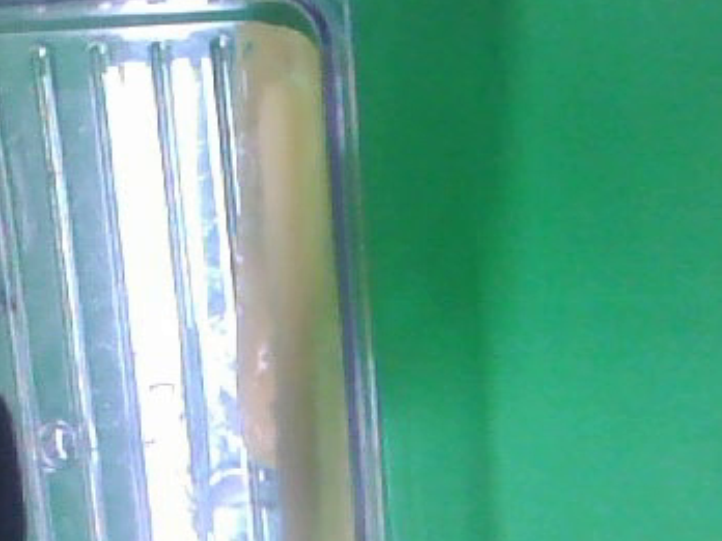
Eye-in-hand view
Guess how far the spot at (528, 162) is from the lens. In centimeters, please. No need to be exact.

19 centimetres

So how far away from us is the spot at (52, 531) in this picture? In centimeters, please. No need to be exact.

22 centimetres

how far between the spot at (565, 351) and the spot at (528, 162)
In centimeters, please. No need to be exact.

4 centimetres

